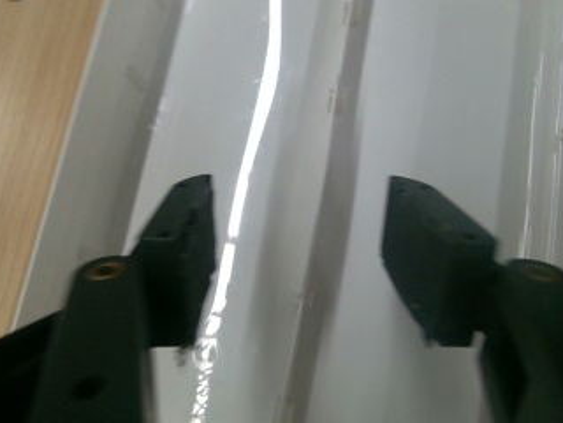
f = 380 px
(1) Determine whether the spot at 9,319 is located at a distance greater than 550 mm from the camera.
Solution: no
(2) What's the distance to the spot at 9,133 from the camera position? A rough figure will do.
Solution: 293 mm
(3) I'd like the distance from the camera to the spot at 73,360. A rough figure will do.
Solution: 58 mm
